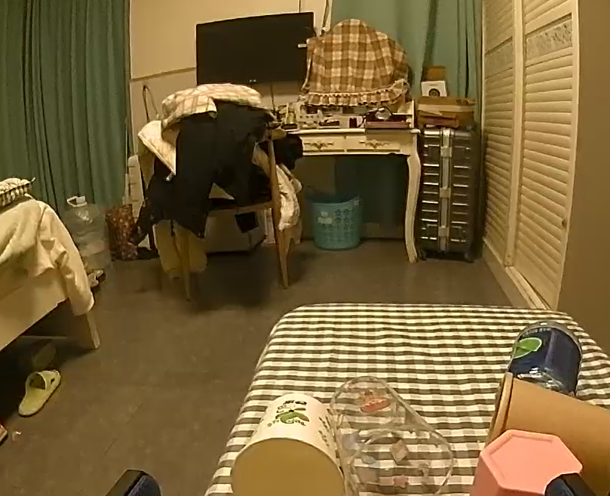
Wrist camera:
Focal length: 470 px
[request] What depth would a depth sensor at the camera report for the spot at pixel 413,174, in m? Just the number.
[reply] 2.29
[request] need distance the spot at pixel 206,385 to the spot at pixel 29,84
(in m) Just the number.
[reply] 3.04
[request] Ranking the spot at pixel 417,309 and the spot at pixel 128,277 by distance from the camera, which comes out farther?
[reply] spot at pixel 128,277
